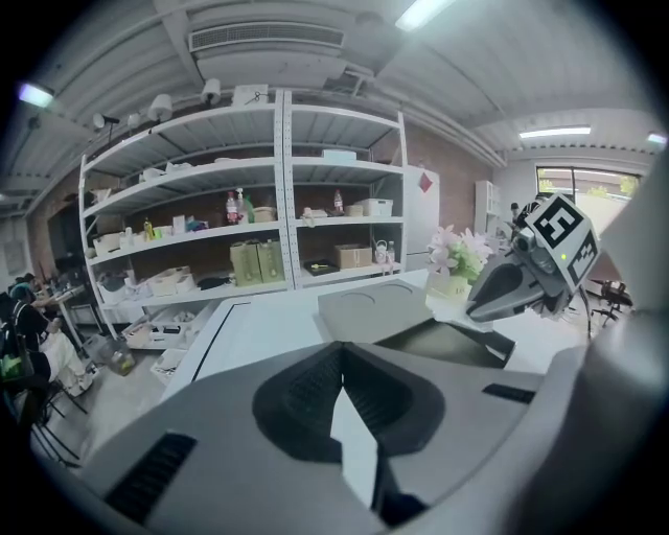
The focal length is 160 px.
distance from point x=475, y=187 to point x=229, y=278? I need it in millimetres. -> ~4333 mm
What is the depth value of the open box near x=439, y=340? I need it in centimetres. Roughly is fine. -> ~24 cm
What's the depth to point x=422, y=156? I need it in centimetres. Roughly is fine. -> ~192 cm
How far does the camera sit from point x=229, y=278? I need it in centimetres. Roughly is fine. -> ~108 cm
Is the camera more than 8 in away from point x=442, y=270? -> Yep
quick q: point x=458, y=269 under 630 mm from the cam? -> Yep
